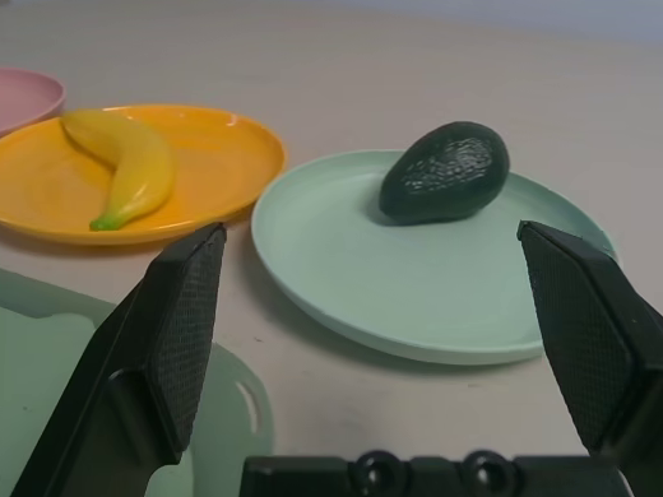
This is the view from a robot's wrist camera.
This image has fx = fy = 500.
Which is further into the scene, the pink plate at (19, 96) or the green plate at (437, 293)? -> The pink plate.
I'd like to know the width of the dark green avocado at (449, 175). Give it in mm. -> 51 millimetres.
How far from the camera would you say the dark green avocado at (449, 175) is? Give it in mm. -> 275 millimetres.
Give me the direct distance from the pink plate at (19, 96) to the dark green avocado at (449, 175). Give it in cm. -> 38.7 centimetres.
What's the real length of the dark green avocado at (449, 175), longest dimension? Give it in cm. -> 8.1 centimetres.
